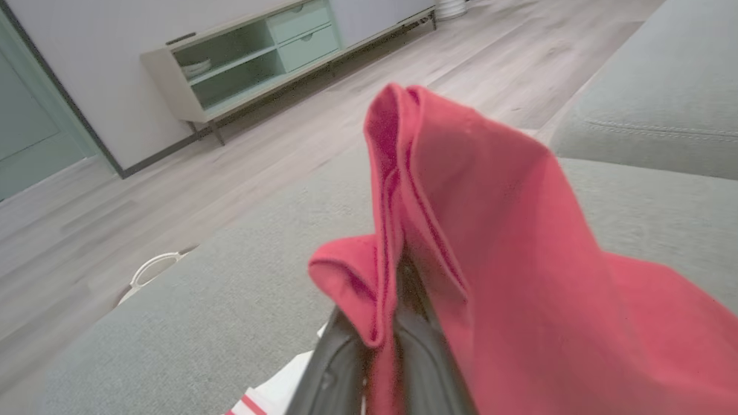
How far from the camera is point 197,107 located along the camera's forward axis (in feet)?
6.334

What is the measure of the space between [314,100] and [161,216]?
111.4 cm

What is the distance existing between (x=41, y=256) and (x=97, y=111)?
774 mm

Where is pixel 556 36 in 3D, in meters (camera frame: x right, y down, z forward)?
(0.992, -0.904, 1.970)

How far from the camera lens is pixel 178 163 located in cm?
198.9

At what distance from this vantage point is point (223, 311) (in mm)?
289

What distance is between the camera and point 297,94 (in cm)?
245.1

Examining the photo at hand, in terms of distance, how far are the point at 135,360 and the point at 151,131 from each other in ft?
6.971

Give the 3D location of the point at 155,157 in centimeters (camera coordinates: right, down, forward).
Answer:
(-119.5, -27.9, 211.2)

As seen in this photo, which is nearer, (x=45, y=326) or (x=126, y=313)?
(x=126, y=313)

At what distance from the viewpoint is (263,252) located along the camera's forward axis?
1.128ft

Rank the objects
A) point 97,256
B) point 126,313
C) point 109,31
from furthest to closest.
point 109,31
point 97,256
point 126,313

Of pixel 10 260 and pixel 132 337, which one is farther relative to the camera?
pixel 10 260

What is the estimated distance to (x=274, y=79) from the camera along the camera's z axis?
7.095 feet

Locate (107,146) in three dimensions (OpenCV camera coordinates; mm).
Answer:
(-1353, -312, 1947)

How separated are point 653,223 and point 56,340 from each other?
135.8cm

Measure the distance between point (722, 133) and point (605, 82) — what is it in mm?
180

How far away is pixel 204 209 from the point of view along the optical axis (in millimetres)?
1414

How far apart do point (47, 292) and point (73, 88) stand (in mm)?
1074

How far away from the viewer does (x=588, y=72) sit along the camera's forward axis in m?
1.445

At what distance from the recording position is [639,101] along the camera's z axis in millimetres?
436

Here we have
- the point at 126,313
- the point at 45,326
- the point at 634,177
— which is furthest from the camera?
the point at 45,326

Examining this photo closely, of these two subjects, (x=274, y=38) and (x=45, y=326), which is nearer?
(x=45, y=326)
